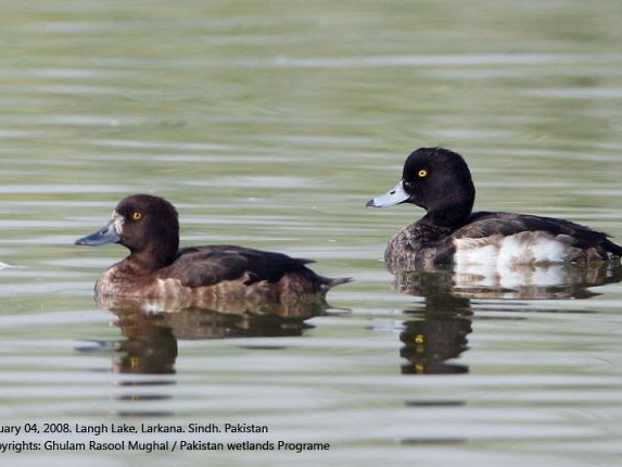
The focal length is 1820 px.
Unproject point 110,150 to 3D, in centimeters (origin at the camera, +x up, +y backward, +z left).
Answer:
(76, -1657, 183)

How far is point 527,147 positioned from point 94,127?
14.0 feet

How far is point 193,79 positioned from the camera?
2123cm

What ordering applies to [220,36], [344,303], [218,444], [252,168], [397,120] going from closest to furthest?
[218,444], [344,303], [252,168], [397,120], [220,36]

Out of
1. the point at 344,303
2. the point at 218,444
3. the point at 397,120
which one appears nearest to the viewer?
the point at 218,444

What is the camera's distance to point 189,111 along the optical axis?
19008 mm

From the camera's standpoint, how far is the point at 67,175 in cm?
1504

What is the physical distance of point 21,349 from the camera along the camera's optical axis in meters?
9.13

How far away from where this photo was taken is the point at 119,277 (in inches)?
411

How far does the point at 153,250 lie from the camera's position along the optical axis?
34.4 ft

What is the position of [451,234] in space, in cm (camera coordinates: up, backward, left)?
(0, -1246, -96)

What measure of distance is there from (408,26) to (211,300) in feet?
51.5

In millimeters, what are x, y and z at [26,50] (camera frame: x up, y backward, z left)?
(2302, -22929, 3579)

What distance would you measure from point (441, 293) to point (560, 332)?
60.4 inches

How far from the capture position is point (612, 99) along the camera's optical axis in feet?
65.0

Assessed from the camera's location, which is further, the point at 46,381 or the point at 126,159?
the point at 126,159

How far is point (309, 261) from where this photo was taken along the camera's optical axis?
1035cm

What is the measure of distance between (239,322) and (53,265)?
2004mm

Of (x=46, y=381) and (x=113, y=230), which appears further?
(x=113, y=230)

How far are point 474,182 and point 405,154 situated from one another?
165 cm

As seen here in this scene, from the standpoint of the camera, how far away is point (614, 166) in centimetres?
1577

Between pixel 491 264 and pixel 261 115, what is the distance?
7.18 metres

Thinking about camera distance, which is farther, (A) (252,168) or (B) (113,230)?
(A) (252,168)
